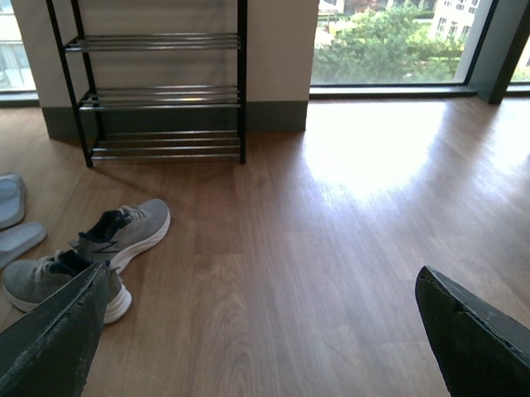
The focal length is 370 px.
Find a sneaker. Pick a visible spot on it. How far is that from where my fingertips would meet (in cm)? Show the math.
Where the fingertips would meet: at (261, 275), depth: about 10.0 cm
Sneaker: at (130, 230), depth: about 77.8 cm
Ahead = object depth - fingertip depth = 77.8 - 10.0 = 67.8 cm
Right of the fingertips: about -22.2 cm
Down from the fingertips: about 5.7 cm
Total distance = sqrt(ahead^2 + right^2 + down^2) = sqrt(67.8^2 + (-22.2)^2 + 5.7^2) = 71.6 cm
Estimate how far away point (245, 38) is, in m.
1.082
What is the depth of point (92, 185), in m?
1.028
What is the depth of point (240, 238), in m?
0.851
